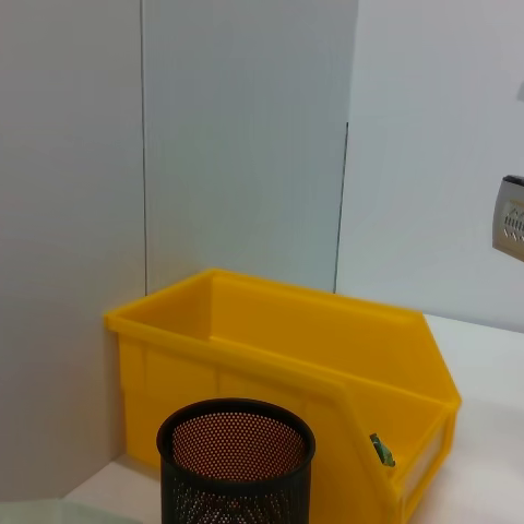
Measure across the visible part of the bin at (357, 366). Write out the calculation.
Physical size ≈ 23.7 cm
Edges: (120, 365), (452, 436)
Apparent size = √((452 - 120)² + (436 - 365)²) = 340 px
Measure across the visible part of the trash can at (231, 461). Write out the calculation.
Physical size ≈ 7.2 cm
Edges: (162, 461), (310, 461)
Apparent size = 310 - 162 = 148 px
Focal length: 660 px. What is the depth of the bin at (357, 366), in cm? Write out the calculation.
Depth = focal length × physical size / apparent size = 660 × 23.7 / 340 = 46.0 cm
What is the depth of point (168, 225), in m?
0.51
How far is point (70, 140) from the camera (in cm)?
40.7
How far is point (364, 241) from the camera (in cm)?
83.4
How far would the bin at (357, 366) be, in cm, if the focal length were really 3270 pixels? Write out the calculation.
Depth = focal length × physical size / apparent size = 3270 × 23.7 / 340 = 227.9 cm
